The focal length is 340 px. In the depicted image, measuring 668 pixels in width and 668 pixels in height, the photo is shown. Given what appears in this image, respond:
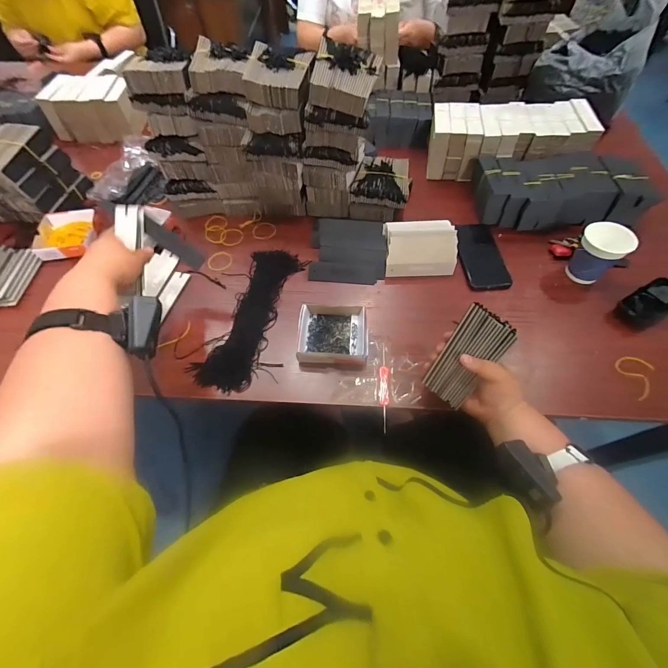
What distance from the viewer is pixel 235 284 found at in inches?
25.53

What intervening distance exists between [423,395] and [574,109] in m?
0.71

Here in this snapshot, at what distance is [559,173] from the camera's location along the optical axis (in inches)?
26.07

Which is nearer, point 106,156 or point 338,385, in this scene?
point 338,385

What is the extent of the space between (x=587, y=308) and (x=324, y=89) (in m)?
0.58

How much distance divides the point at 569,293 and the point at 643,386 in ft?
0.64

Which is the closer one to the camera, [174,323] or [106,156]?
[174,323]

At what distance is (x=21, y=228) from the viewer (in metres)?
0.77

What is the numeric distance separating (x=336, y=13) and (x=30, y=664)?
5.009 ft

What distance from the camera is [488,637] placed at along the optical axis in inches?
7.96

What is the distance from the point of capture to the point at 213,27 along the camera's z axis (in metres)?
1.64

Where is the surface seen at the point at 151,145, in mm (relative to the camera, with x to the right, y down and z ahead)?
(-350, -361, 645)

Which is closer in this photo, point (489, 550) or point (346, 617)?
point (346, 617)

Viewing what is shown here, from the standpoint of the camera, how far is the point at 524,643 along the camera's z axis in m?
0.20

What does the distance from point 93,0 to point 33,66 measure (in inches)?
13.00

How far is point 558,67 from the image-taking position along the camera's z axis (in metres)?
0.74

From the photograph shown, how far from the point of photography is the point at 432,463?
1.874ft

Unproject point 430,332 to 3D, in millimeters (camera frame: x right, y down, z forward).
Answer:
(193, -2, 674)

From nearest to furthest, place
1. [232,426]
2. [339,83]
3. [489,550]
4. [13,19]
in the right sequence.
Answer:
[489,550], [339,83], [232,426], [13,19]

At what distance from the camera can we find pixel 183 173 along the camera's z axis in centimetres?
68.8

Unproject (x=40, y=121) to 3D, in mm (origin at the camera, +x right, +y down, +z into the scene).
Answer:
(-791, -575, 909)

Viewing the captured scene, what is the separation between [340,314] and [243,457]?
345 mm

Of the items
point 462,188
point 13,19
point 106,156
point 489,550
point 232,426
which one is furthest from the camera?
point 13,19
